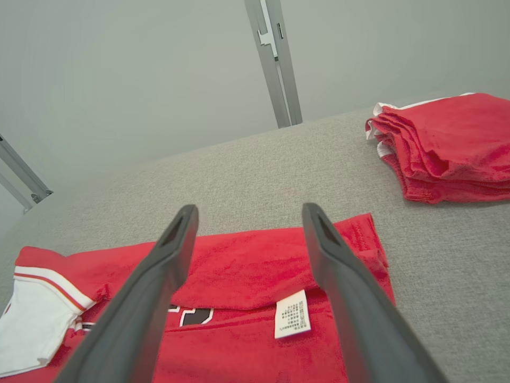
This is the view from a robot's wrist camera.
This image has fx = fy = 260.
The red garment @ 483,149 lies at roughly twenty centimetres from the camera.
